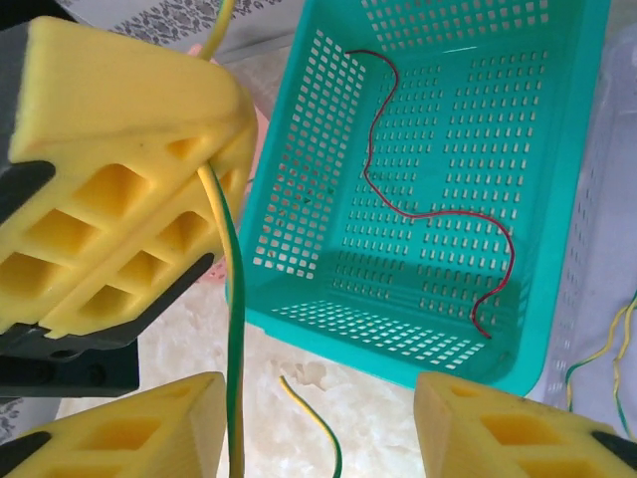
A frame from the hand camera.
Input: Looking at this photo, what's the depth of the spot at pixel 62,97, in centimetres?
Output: Looks like 6.2 centimetres.
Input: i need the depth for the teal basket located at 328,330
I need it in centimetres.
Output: Close to 30.6 centimetres.
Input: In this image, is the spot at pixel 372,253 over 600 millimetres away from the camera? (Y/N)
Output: N
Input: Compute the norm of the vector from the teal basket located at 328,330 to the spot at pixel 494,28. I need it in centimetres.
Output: Best guess: 31.7 centimetres.
